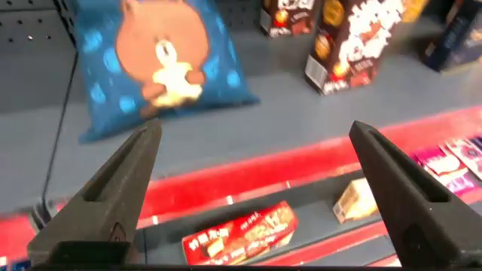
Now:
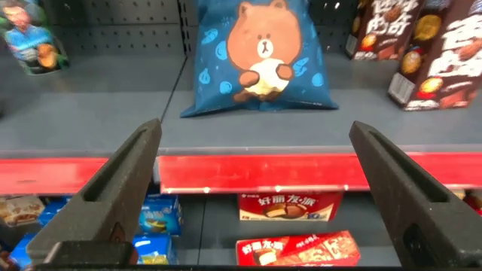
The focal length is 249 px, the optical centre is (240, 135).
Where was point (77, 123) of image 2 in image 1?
out of view
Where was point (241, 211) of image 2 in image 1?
hidden
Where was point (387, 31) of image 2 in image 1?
[297, 6]
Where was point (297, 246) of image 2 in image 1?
[242, 228]
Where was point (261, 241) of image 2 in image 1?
[207, 232]
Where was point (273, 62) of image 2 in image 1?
[178, 66]
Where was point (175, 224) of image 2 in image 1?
hidden
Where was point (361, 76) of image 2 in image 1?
[279, 57]
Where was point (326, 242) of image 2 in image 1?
[267, 217]
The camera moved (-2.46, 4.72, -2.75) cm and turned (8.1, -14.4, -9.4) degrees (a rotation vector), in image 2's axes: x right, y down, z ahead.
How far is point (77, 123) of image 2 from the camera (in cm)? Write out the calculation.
In image 1: out of view, so can't triangulate
Depth by eye ~ 30.9 cm
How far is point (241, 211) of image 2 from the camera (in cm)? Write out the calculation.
In image 1: hidden, so can't triangulate
Depth by eye ~ 62.8 cm
